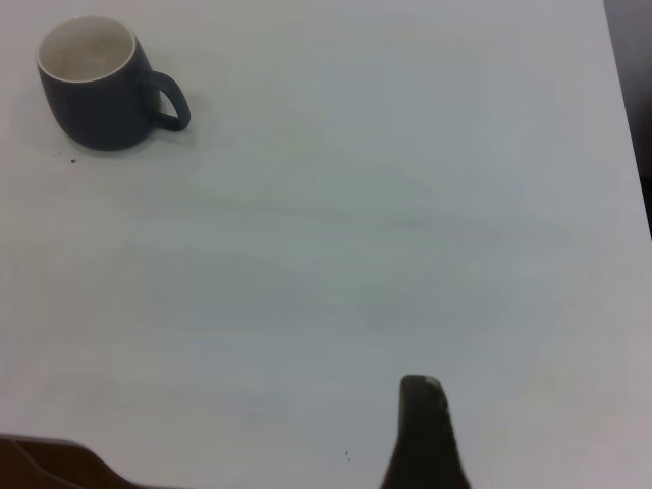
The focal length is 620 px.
| point 280,34 depth estimate (cm) | 65.6 |
| point 215,267 camera range (cm) | 52.1 |
| d(point 280,34, point 107,229) (cm) | 28.0 |
| camera range to point 611,350 (cm) | 49.3 |
| point 621,259 depth estimate (cm) | 53.3 |
| lens-to-point 107,229 distance (cm) | 53.7 |
| point 603,351 depth (cm) | 49.3 |
| camera-to-point 569,66 distance (cm) | 64.2 |
